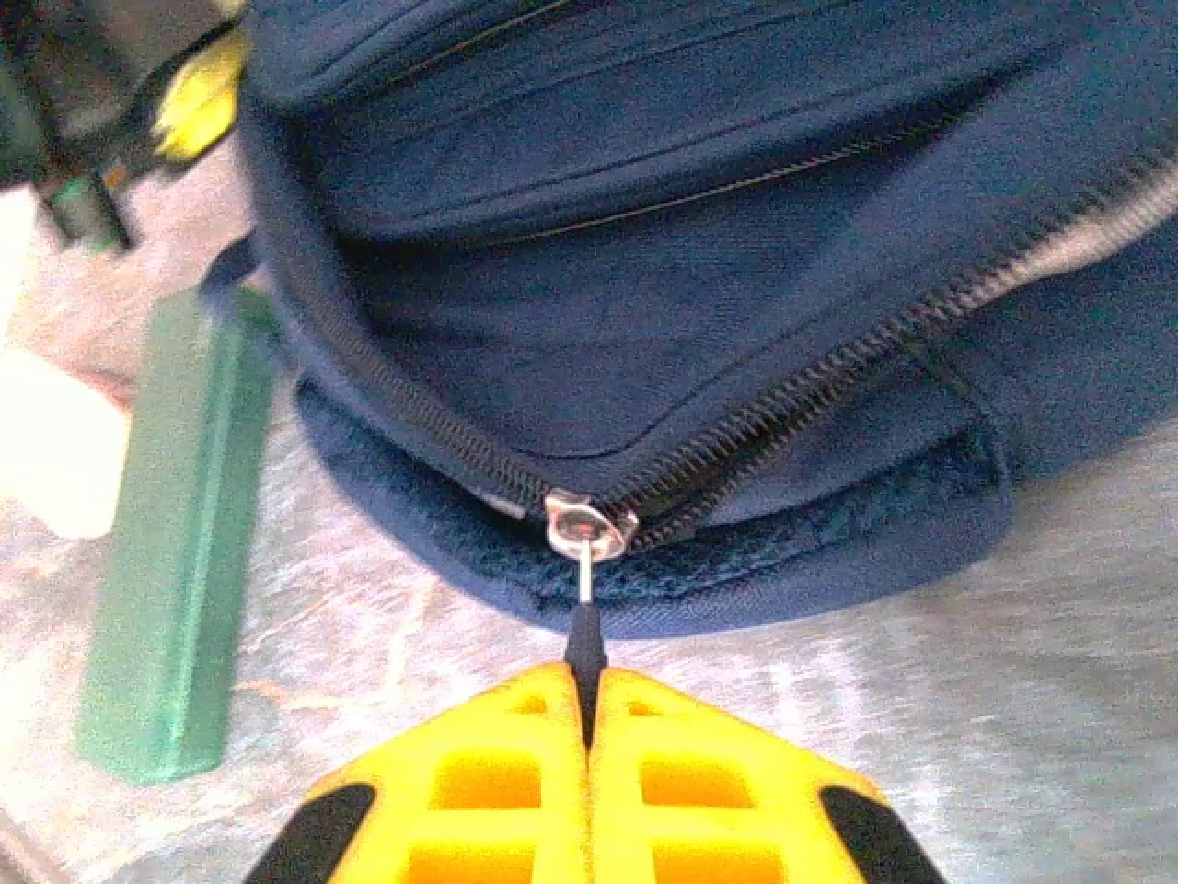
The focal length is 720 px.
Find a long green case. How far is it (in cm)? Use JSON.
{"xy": [153, 717], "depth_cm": 26.7}
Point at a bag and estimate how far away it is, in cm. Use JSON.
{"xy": [729, 295], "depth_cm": 17.6}
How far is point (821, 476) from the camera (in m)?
0.146
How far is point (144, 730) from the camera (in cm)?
26.7
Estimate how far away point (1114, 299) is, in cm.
13.1
